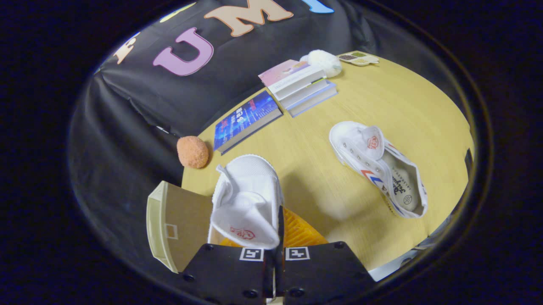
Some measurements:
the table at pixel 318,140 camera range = 31.0 centimetres
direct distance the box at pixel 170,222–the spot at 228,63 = 77.6 centimetres
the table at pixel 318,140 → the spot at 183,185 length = 62.1 centimetres
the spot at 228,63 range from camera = 51.8 centimetres
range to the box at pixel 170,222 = 20.1 centimetres
